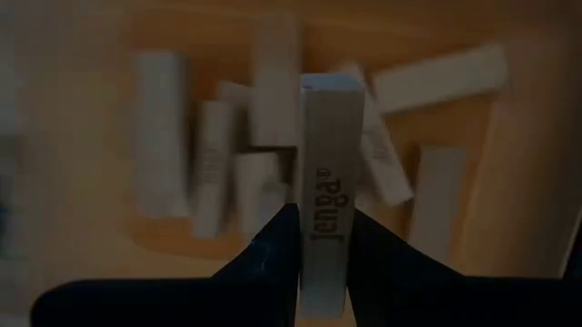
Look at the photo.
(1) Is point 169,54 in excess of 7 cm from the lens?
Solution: Yes
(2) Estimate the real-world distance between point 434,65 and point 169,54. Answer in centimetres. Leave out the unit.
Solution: 13.9
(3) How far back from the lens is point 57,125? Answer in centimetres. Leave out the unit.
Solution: 20.6
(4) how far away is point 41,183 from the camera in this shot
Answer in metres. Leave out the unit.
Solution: 0.217
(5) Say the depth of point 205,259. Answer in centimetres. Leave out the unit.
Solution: 21.8
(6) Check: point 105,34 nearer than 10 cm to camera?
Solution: No
